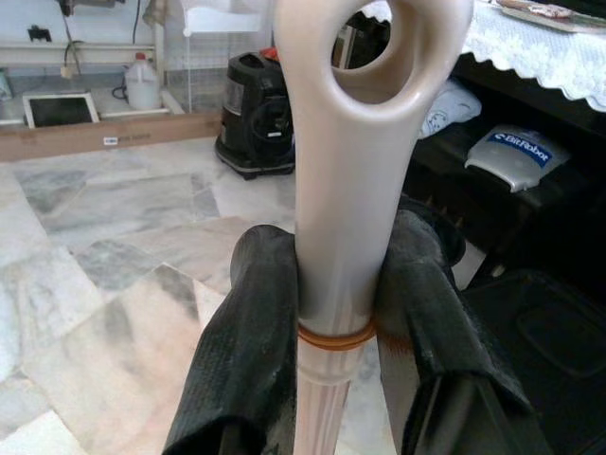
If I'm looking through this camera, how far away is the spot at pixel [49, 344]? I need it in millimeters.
around 885 mm

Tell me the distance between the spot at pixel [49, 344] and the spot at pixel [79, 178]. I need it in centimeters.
around 66.5 cm

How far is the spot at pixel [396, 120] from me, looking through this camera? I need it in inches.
around 2.5 in

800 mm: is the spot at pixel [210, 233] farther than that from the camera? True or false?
true

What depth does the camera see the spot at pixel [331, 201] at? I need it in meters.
around 0.071 m

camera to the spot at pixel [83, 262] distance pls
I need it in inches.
around 42.3 in

